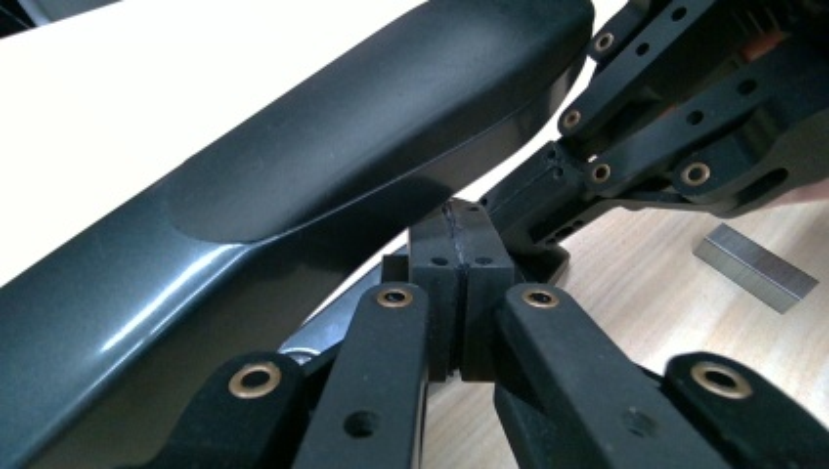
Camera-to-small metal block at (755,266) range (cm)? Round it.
15
